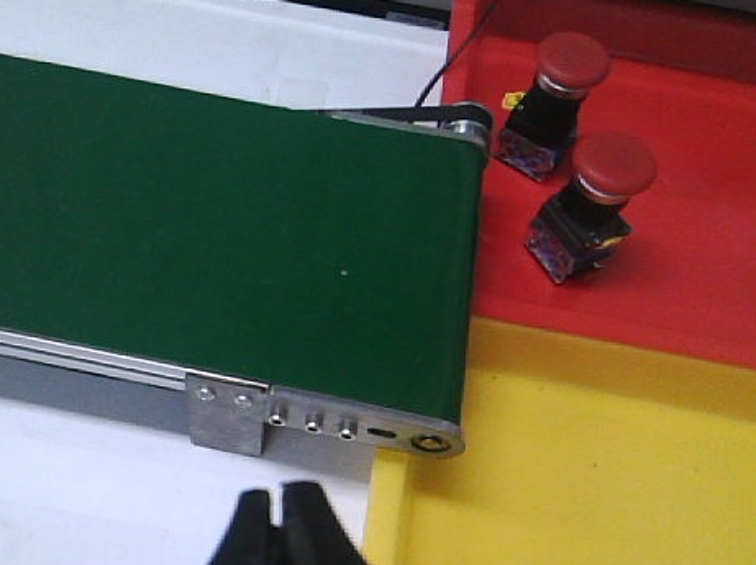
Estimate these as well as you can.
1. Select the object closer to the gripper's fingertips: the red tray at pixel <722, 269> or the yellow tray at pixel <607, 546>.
The yellow tray
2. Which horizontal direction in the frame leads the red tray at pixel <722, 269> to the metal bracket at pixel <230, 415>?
Left
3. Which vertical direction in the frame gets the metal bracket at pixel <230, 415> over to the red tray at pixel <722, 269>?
Up
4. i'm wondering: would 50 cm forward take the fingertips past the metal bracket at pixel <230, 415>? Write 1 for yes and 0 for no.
1
